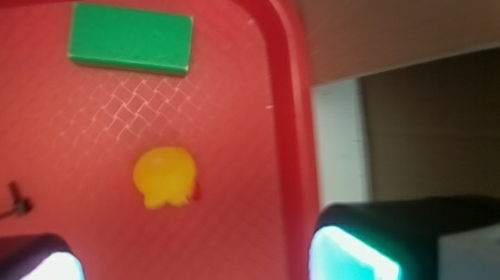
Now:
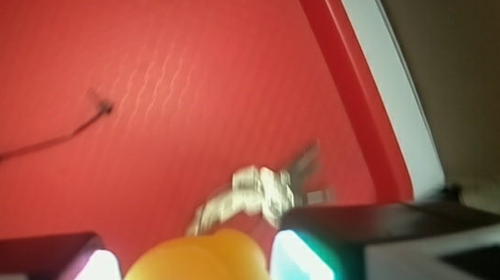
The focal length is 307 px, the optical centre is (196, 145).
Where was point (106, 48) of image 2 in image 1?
[44, 140]
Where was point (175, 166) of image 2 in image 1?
out of view
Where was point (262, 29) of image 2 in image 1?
[226, 173]
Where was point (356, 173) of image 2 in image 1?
out of view
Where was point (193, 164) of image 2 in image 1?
out of view
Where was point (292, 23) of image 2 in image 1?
[261, 176]
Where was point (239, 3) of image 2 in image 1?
[210, 137]
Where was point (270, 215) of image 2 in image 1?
out of view
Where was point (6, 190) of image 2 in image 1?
out of view
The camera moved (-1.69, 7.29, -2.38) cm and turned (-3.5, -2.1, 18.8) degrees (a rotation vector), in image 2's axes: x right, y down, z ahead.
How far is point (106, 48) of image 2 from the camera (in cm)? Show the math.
Match in image 1: (44, 140)
Lens distortion: small
Corrected for the turn = (44, 140) rotated by (3.5, 2.1, -18.8) degrees = (61, 168)
Shift in y = 168 - 48 = 120 px
Pixels from centre = 168 - 145 = 23 px
Depth = (focal length * move down - pixels from centre * move ahead) / shift = (307 * 7.29 - 23 * (-2.38)) / 120 = (2238.03 - (-54.74)) / 120 = 2292.77 / 120 = 19.1 cm
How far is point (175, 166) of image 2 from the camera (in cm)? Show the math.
Match in image 1: out of view, so can't triangulate
Depth by eye: about 19.9 cm
